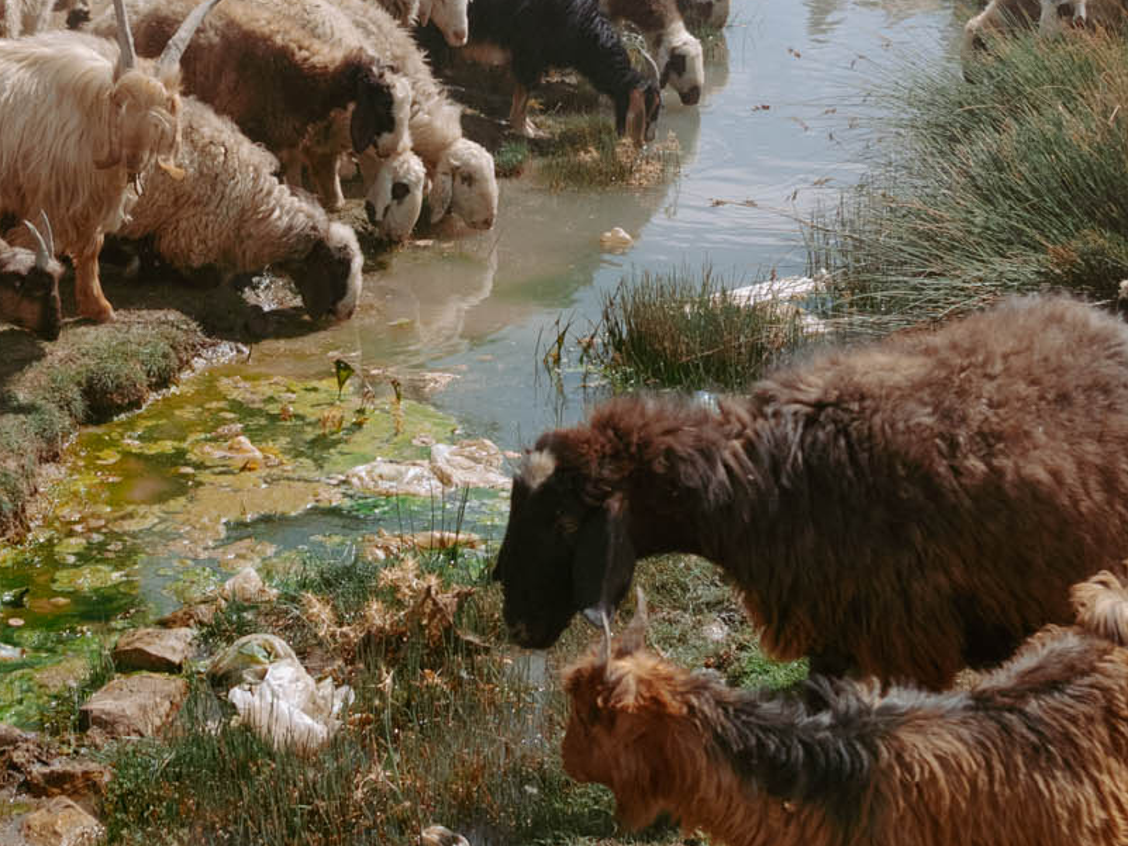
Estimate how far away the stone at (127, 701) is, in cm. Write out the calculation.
Edges: (81, 708), (184, 701)
True size ≈ 30.1 cm
Size in pixels = sqrt((184 - 81)^2 + (708 - 701)^2) = 103 px
Focal length ≈ 2090 px
Depth = focal length * true size / size in pixels = 2090 * 30.1 / 103 = 610.8 cm
